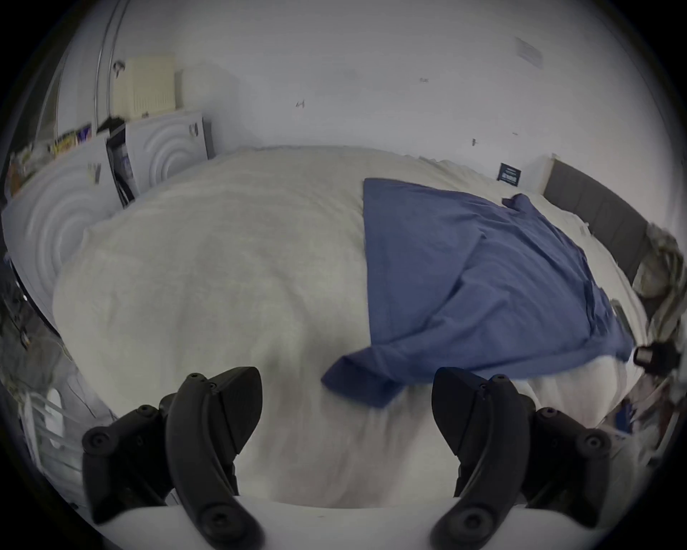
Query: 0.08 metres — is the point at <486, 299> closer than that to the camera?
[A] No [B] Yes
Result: A
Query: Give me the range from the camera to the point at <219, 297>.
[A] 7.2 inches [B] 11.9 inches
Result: A
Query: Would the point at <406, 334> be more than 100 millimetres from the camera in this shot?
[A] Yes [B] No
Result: A
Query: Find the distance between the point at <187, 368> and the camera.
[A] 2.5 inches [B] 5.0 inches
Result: B
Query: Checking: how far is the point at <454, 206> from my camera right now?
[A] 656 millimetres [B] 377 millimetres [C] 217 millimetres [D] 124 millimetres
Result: B
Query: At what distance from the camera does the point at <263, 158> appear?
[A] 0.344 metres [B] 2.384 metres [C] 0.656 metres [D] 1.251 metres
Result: C
